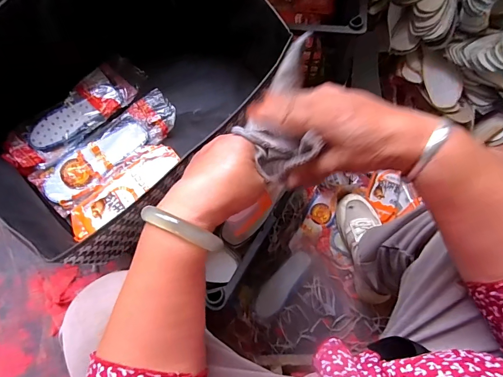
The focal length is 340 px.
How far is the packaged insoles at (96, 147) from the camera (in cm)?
57.8
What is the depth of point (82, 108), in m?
0.578
